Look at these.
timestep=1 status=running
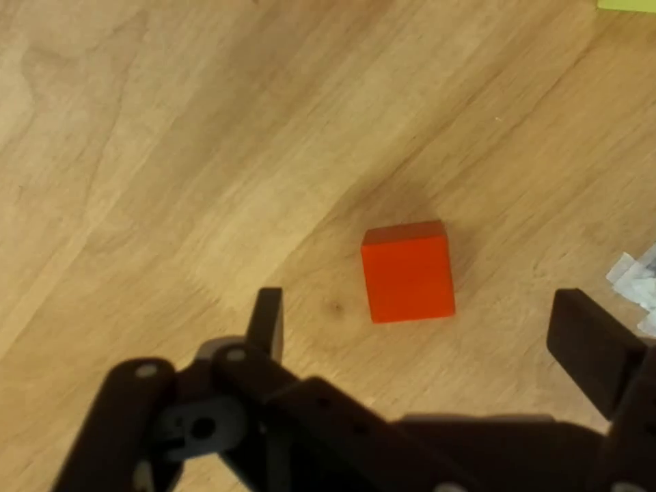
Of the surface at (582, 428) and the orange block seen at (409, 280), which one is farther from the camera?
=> the orange block seen at (409, 280)
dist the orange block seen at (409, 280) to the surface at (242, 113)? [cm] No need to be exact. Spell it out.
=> ten centimetres
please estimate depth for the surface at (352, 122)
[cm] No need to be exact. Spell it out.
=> twenty-one centimetres
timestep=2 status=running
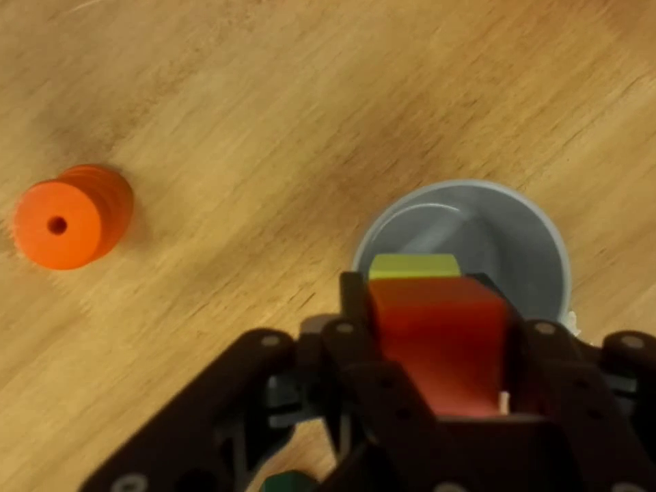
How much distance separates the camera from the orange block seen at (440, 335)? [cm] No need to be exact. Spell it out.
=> thirteen centimetres
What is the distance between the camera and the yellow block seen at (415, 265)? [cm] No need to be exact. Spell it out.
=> sixteen centimetres
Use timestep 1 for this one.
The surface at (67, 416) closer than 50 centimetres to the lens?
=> yep
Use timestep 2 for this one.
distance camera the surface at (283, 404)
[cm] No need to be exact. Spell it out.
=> twelve centimetres
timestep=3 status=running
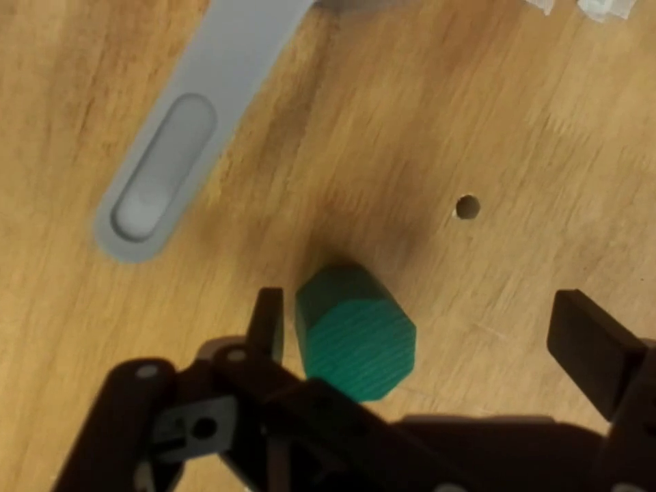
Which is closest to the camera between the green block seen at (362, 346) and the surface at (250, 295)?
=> the green block seen at (362, 346)
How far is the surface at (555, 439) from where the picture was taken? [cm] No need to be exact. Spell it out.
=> nine centimetres
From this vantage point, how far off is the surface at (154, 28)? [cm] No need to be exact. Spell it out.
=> seventeen centimetres
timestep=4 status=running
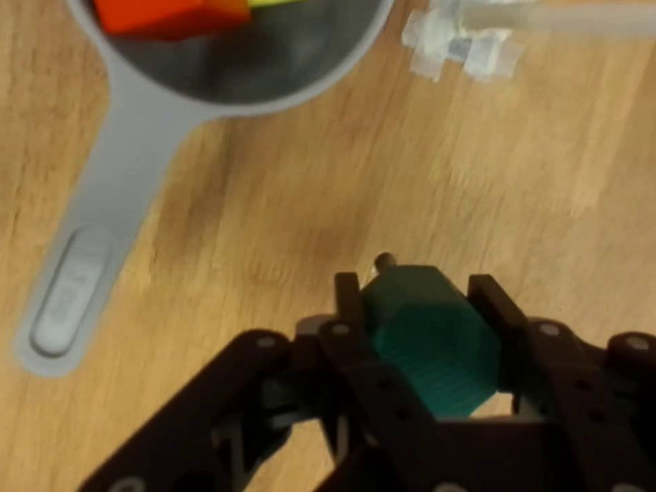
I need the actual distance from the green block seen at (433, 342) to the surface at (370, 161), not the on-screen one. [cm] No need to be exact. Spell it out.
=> nine centimetres
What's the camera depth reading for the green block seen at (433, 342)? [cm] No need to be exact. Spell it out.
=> thirteen centimetres
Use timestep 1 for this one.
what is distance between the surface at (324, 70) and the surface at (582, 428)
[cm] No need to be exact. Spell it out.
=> sixteen centimetres
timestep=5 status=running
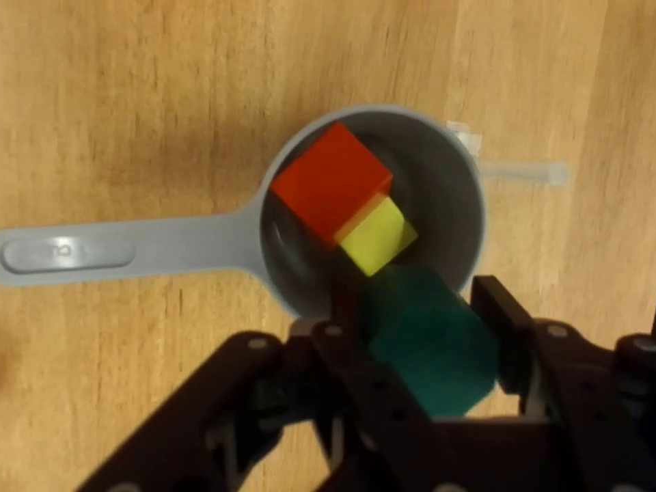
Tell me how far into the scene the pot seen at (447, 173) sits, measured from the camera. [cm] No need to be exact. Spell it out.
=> nineteen centimetres
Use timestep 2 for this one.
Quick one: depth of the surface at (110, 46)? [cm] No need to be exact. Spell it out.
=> twenty-three centimetres
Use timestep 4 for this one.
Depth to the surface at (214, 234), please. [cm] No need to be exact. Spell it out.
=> twenty centimetres
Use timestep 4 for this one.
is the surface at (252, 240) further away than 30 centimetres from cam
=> nope
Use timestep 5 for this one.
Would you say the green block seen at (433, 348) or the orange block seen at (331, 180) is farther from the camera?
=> the orange block
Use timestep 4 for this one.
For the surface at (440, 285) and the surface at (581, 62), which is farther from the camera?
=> the surface at (581, 62)
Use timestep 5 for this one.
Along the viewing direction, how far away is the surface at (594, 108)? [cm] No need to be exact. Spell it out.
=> twenty-five centimetres
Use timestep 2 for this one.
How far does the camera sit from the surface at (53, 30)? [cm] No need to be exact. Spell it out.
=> twenty-three centimetres
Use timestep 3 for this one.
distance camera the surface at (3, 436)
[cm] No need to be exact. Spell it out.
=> nineteen centimetres
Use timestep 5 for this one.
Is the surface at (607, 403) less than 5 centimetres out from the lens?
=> nope
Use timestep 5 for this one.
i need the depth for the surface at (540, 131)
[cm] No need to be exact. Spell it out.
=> twenty-five centimetres
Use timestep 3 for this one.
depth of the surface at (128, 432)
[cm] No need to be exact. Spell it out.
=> nine centimetres
